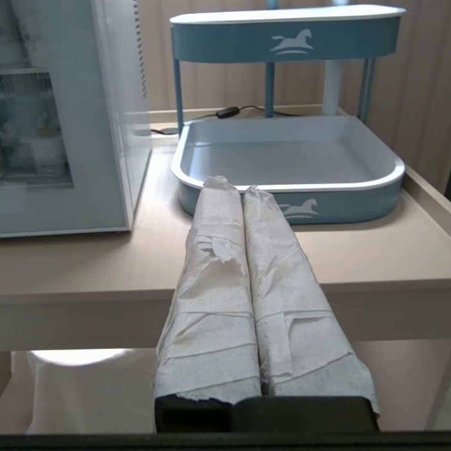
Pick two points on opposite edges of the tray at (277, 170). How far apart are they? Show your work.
True size: about 33.1 cm
Edges: (173, 172), (404, 168)
Size in the image = sqrt((404 - 173)^2 + (172 - 168)^2) = 231 px
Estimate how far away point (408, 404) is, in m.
0.662
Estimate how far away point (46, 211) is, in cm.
52.5
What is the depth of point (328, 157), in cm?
76.2
